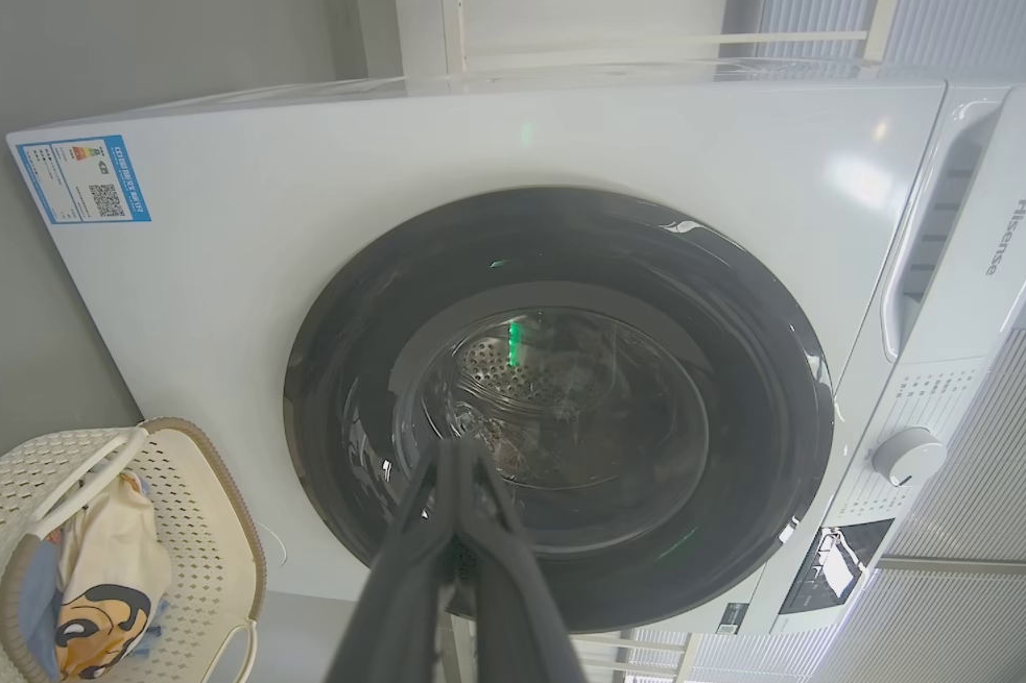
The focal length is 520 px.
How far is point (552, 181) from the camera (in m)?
0.349
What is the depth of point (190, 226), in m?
0.403
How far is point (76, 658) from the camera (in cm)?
42.2
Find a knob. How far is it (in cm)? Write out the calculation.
Position in the image: (908, 458)
Opposite edges: (886, 479), (931, 434)
Apparent size = √((931 - 886)² + (479 - 434)²) = 64 px
True size ≈ 5.0 cm
Depth = focal length · true size / apparent size = 520 · 5.0 / 64 = 40.6 cm
